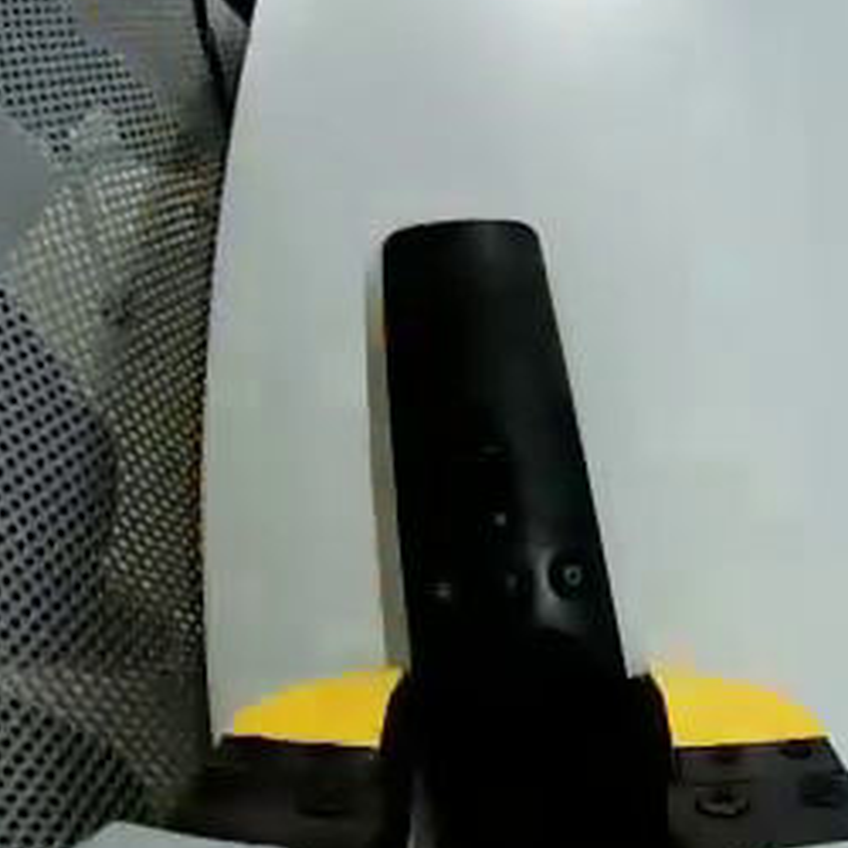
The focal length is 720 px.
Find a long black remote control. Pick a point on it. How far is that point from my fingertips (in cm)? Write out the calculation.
Where the fingertips would meet: at (583, 644), depth ≈ 12.8 cm
Long black remote control: at (537, 734), depth ≈ 10.9 cm
Forward = object depth − fingertip depth = 10.9 − 12.8 = -1.9 cm
Right of the fingertips ≈ -0.9 cm
Down from the fingertips ≈ 0.9 cm
Distance = √(forward² + right² + down²) = √((-1.9)² + (-0.9)² + 0.9²) = 2.3 cm
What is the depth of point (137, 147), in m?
0.187
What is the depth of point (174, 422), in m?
0.171
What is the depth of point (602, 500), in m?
0.146
